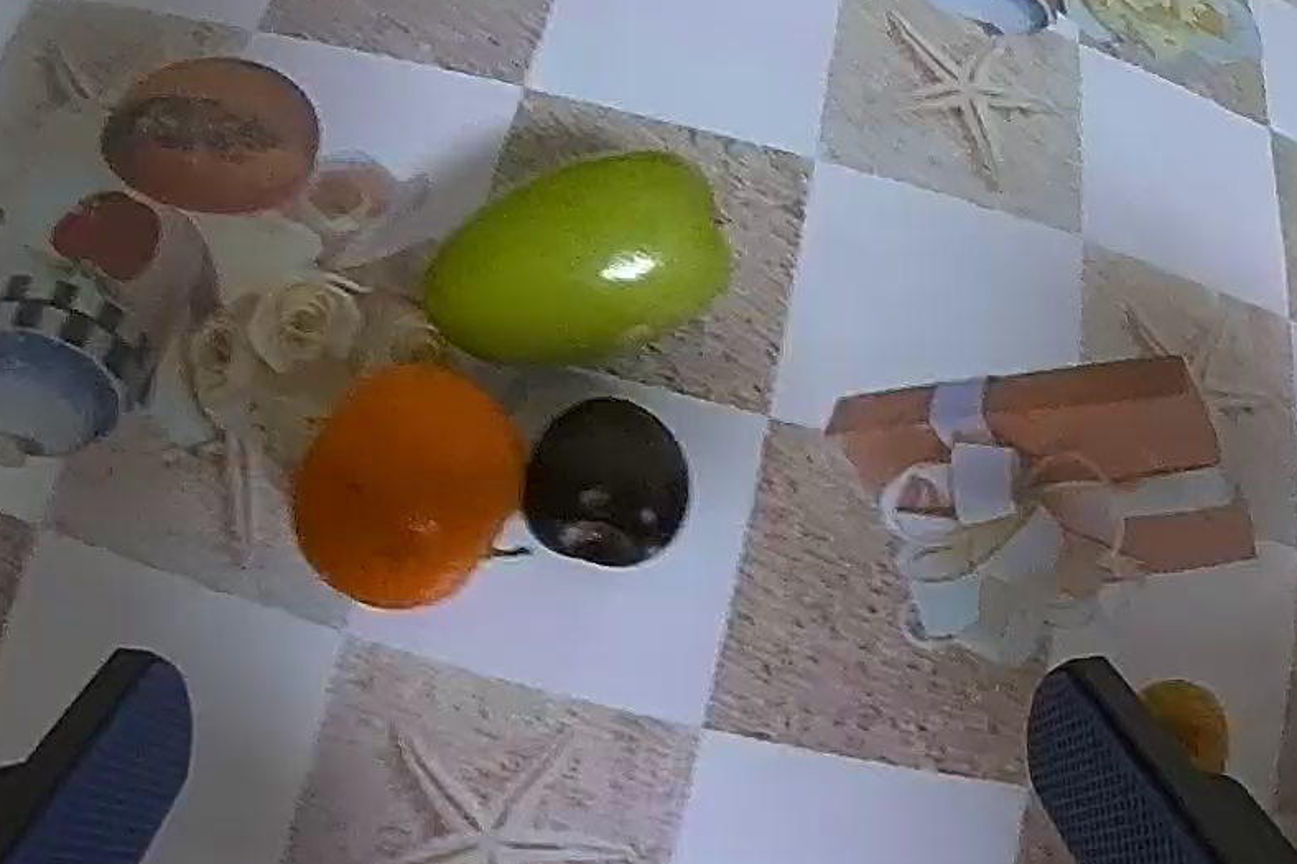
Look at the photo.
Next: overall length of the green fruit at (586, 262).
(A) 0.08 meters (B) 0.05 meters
(B)

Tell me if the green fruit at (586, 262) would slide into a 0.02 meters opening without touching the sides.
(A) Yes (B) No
(B)

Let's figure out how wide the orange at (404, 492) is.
0.03 meters

